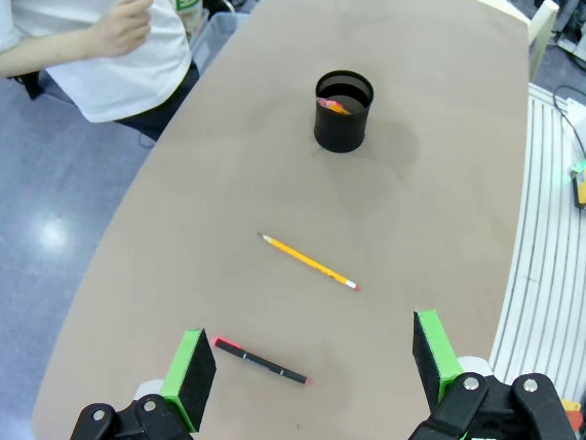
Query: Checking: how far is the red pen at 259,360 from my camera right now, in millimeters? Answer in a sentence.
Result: The red pen at 259,360 lies at roughly 456 millimeters from the camera.
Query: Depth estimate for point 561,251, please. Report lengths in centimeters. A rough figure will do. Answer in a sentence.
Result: The estimated depth of point 561,251 from the camera is 63 centimeters.
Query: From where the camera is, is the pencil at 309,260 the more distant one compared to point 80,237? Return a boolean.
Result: False
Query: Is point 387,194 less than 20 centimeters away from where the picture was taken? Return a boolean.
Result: False
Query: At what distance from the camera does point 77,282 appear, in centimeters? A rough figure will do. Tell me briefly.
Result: The depth of point 77,282 is 148 centimeters.
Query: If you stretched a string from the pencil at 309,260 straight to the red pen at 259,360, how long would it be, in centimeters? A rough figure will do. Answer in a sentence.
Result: A string stretched from the pencil at 309,260 to the red pen at 259,360 would measure 15 centimeters.
